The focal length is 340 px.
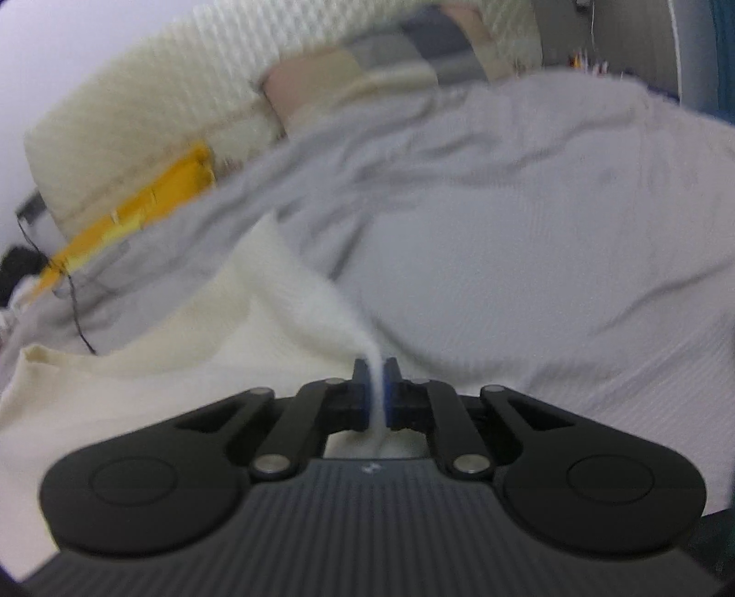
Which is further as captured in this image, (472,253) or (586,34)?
(586,34)

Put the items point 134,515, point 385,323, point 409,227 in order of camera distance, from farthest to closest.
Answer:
point 409,227 > point 385,323 > point 134,515

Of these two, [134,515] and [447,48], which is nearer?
[134,515]

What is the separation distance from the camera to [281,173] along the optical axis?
0.53m

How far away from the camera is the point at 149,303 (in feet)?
1.33

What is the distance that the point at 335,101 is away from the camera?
0.68 metres

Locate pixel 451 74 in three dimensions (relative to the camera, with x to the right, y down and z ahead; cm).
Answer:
(20.0, -54.7, 74.5)

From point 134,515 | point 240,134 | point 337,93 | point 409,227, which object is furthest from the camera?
point 240,134

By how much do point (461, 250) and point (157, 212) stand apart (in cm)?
61.4

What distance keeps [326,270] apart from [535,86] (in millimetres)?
681

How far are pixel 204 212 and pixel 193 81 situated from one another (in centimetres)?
53.5

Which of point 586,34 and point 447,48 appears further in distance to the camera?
point 586,34

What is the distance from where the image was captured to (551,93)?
55.9 cm

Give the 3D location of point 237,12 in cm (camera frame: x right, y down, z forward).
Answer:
(-37.4, -74.2, 64.5)

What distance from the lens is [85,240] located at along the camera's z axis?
0.66 m

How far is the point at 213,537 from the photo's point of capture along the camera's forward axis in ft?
0.12

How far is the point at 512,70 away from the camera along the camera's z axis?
33.95 inches

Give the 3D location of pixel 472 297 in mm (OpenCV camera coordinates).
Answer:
(68, 8, 229)

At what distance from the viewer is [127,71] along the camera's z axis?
61.5 centimetres

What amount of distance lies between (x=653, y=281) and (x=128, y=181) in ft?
3.65

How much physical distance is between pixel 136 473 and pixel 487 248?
27.0cm

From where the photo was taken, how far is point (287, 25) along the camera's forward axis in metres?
0.70

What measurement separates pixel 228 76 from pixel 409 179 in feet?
2.28
